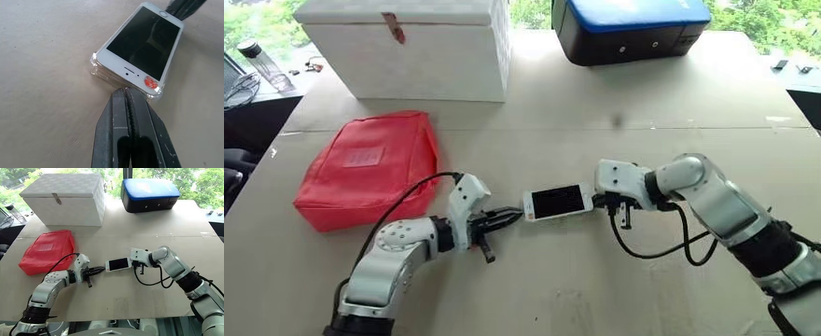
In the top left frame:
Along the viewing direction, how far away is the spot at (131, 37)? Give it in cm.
12.9

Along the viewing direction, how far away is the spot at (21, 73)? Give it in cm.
9.7

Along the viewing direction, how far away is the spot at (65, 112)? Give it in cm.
9.0

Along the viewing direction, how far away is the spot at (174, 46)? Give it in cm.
13.9

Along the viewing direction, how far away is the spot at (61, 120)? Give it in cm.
8.7

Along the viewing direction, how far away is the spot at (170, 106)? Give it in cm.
11.6

